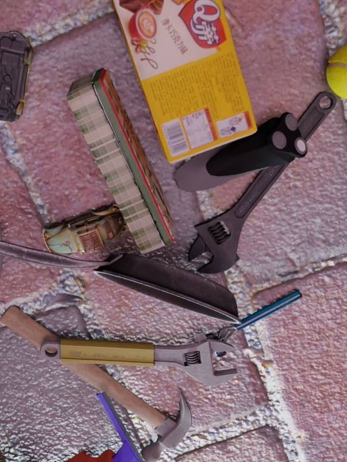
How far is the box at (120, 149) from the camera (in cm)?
68.3
